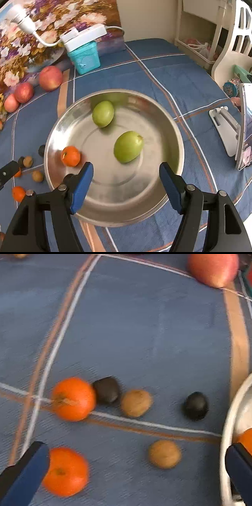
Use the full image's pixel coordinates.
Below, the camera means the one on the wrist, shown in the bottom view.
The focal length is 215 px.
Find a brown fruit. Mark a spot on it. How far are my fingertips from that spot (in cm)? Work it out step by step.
Where the fingertips would meet: at (134, 435), depth ≈ 13.1 cm
Brown fruit: at (164, 453), depth ≈ 16.8 cm
Ahead = object depth - fingertip depth = 16.8 - 13.1 = 3.7 cm
Right of the fingertips ≈ 2.4 cm
Down from the fingertips ≈ 2.6 cm
Total distance = √(ahead² + right² + down²) = √(3.7² + 2.4² + 2.6²) = 5.1 cm
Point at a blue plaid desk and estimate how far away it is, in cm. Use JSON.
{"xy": [132, 316], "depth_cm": 23.7}
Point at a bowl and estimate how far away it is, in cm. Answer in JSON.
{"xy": [233, 407], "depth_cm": 18.1}
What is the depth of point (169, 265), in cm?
29.1
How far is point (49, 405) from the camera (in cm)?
18.7
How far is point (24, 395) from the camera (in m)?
0.19
